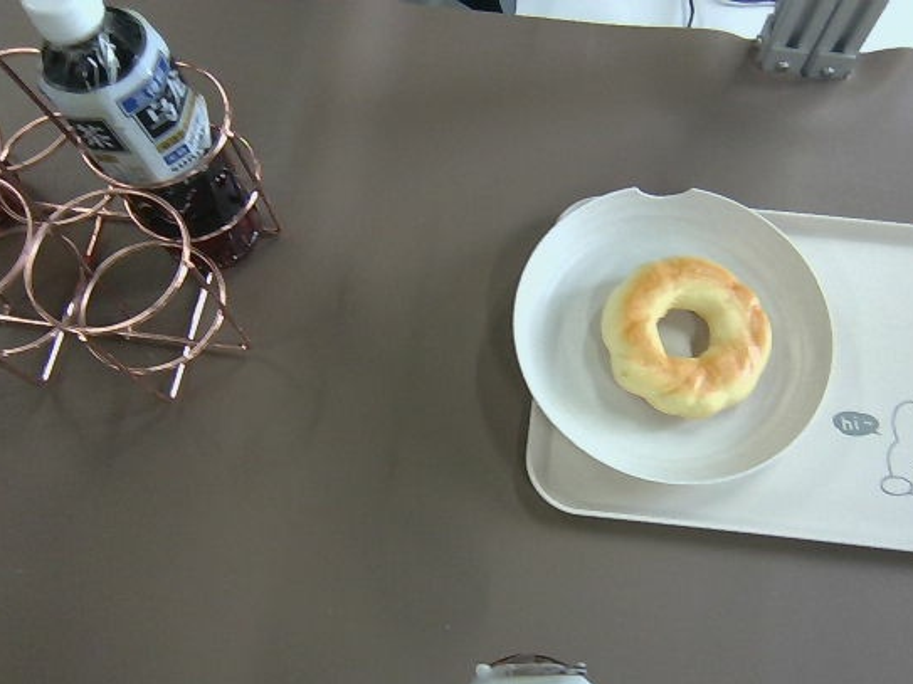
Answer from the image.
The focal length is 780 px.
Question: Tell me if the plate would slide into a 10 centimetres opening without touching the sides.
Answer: no

